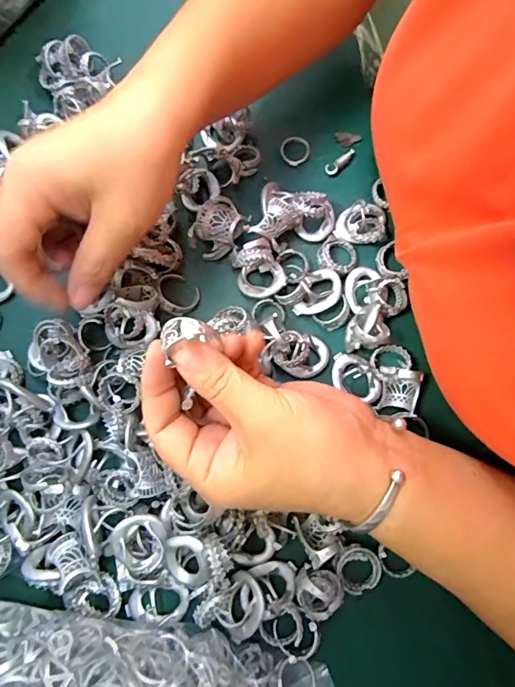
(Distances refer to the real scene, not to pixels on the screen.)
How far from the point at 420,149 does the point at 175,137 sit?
117mm

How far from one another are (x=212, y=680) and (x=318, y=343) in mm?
193

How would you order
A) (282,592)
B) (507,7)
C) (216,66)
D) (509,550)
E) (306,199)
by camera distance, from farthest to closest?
(306,199) → (282,592) → (216,66) → (509,550) → (507,7)

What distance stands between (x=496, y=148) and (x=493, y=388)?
97 mm

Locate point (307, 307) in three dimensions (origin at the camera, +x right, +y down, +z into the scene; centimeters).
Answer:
(3.3, -2.4, 30.4)

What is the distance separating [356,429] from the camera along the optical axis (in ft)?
0.664

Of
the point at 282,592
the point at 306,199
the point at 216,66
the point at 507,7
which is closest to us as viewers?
the point at 507,7

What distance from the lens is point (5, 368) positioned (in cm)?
30.0

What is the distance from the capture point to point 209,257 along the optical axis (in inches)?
12.52

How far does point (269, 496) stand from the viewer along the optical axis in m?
0.196

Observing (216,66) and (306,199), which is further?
(306,199)

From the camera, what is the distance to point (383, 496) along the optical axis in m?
0.194

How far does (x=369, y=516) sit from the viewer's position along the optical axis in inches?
7.76

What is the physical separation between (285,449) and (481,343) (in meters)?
0.093

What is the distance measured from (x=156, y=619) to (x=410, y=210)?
267 millimetres

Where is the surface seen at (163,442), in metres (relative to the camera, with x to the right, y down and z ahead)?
(-0.043, 0.045, 0.206)

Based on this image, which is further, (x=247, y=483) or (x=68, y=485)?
(x=68, y=485)

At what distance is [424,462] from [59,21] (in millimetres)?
434

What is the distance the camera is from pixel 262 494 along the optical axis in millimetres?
196

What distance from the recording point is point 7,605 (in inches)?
8.96

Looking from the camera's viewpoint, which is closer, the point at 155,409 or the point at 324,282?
the point at 155,409

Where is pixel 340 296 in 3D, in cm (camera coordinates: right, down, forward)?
(5.4, -3.1, 30.1)

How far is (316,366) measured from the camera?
300 mm
